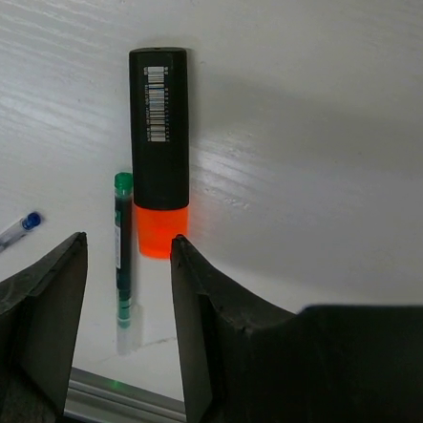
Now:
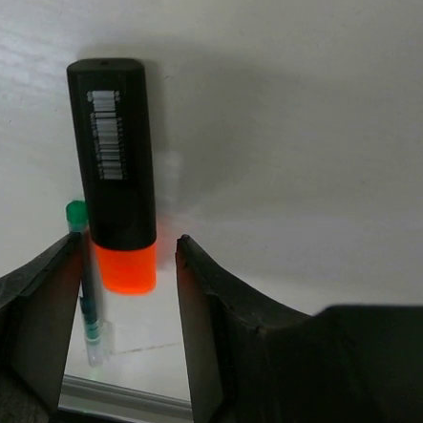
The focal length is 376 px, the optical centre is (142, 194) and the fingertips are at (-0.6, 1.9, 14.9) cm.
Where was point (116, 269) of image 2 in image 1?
[154, 230]
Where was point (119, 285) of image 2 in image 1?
[155, 248]
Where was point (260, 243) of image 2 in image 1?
[276, 214]
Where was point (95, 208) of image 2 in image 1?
[140, 171]
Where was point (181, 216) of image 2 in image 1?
[210, 185]
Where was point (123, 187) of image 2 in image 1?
[165, 149]
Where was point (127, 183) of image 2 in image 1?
[169, 145]
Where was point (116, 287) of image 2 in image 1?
[151, 251]
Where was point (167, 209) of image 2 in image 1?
[198, 179]
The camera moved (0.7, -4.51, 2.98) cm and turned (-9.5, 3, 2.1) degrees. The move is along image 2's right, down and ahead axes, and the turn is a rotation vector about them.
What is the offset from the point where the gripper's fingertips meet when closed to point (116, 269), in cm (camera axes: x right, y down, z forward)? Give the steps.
Same point in image 1: (154, 230)
Lens distortion: small
Without the rotation = (154, 230) rotated by (9.5, -3, -2.1) degrees = (134, 167)
Disparity in y = 167 - 269 = -102 px
Pixels from centre = 167 - 194 = -27 px
Depth = (focal length * move down - pixels from centre * move ahead) / disparity = (376 * (-4.51) - (-27) * 2.98) / (-102) = (-1695.76 - (-80.46)) / (-102) = -1615.3 / (-102) = 15.8 cm
Right of the camera = (x - centre x) * depth / focal length = (116 - 142) * 15.8 / 376 = -1.1 cm
Down from the camera = (y - centre y) * depth / focal length = (269 - 194) * 15.8 / 376 = 3.2 cm
From the fingertips = (right, down, depth) - fingertips = (-1.1, 3.2, 15.8) - (-0.6, 1.9, 14.9) = (-0.5, 1.3, 0.9) cm
Between the fingers? maybe
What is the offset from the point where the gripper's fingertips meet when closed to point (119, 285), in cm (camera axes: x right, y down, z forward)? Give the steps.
Same point in image 1: (155, 248)
Lens distortion: small
Without the rotation = (155, 248) rotated by (9.5, -3, -2.1) degrees = (136, 185)
Disparity in y = 185 - 285 = -100 px
Pixels from centre = 185 - 194 = -9 px
Depth = (focal length * move down - pixels from centre * move ahead) / disparity = (376 * (-4.51) - (-9) * 2.98) / (-100) = (-1695.76 - (-26.82)) / (-100) = -1668.94 / (-100) = 16.7 cm
Right of the camera = (x - centre x) * depth / focal length = (119 - 142) * 16.7 / 376 = -1.0 cm
Down from the camera = (y - centre y) * depth / focal length = (285 - 194) * 16.7 / 376 = 4.0 cm
From the fingertips = (right, down, depth) - fingertips = (-1.0, 4.0, 16.7) - (-0.6, 1.9, 14.9) = (-0.4, 2.1, 1.8) cm
Between the fingers? no
